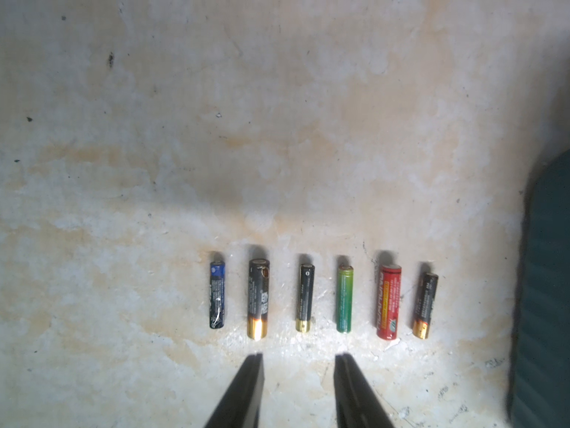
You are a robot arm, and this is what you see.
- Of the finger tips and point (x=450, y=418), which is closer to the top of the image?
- the finger tips
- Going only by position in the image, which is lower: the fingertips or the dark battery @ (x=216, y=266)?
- the fingertips
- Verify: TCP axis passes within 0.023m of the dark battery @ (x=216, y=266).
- no
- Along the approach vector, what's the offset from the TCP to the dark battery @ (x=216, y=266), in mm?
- approx. 71mm
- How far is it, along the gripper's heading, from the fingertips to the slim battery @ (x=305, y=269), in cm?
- approx. 7.3cm
